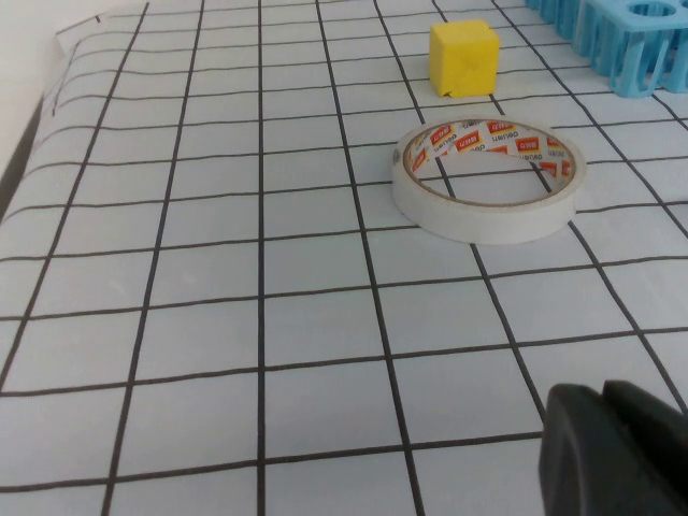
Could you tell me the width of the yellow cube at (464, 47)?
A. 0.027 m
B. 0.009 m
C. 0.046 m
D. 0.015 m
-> C.
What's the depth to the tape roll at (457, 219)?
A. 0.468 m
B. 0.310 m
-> B.
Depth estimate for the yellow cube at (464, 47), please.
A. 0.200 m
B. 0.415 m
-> B.
